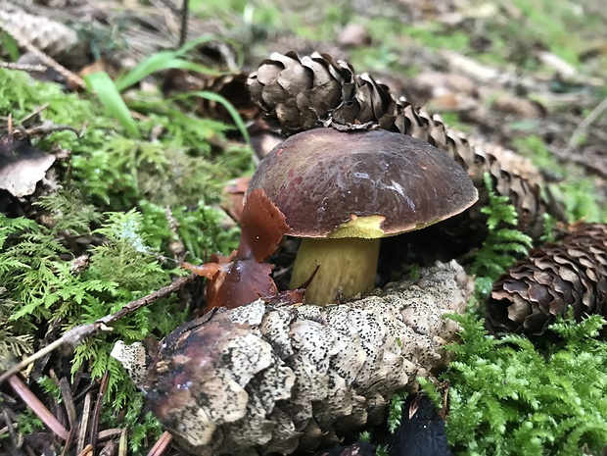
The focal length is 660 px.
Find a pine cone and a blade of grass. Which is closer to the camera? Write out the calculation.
Pine cone: pixel (379, 108), depth ≈ 24.0 cm
Blade of grass: pixel (167, 64), depth ≈ 30.2 cm
Depths: 24.0 < 30.2
Closer: pine cone
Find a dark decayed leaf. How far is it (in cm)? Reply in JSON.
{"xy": [247, 258], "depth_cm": 21.4}
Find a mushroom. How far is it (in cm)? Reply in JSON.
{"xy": [356, 201], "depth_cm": 19.4}
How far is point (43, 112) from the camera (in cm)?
26.6
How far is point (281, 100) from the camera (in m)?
0.239
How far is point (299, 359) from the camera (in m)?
0.174
